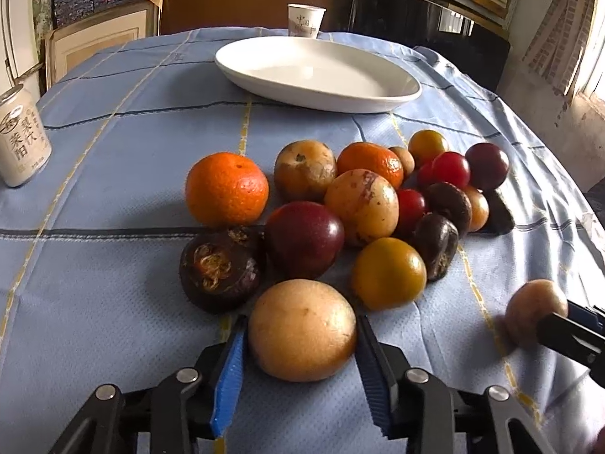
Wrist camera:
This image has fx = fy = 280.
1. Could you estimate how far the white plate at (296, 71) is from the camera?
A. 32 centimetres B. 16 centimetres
A
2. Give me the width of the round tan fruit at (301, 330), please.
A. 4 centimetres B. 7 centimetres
A
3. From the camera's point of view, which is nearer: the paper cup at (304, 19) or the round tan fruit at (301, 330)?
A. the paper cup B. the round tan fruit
B
